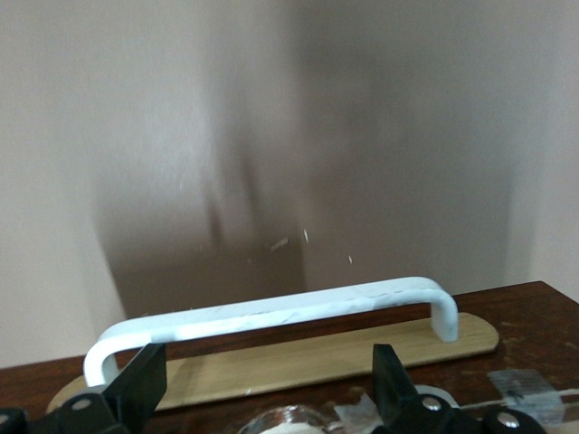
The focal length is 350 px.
From this vantage point, how far off is the surface at (163, 272)?
a: 190.1 centimeters b: 103.8 centimeters c: 56.7 centimeters d: 31.0 centimeters
d
how far away is the surface at (198, 194) from the camera in this shot
a: 13.1 centimeters b: 43.1 centimeters c: 29.0 centimeters d: 19.5 centimeters
c
From this vantage point, how far off is the surface at (64, 414)?
a: 10.2 centimeters b: 5.6 centimeters
a
Of the two, the surface at (80, 50) and the surface at (474, 162), which one is farther back?
a: the surface at (474, 162) b: the surface at (80, 50)
a
what is distance of the surface at (223, 157) to the camera
a: 118.6 centimeters b: 28.2 centimeters c: 57.8 centimeters
b
What depth would a depth sensor at the camera report for the surface at (413, 86)?
a: 27.7 centimeters b: 49.6 centimeters
a
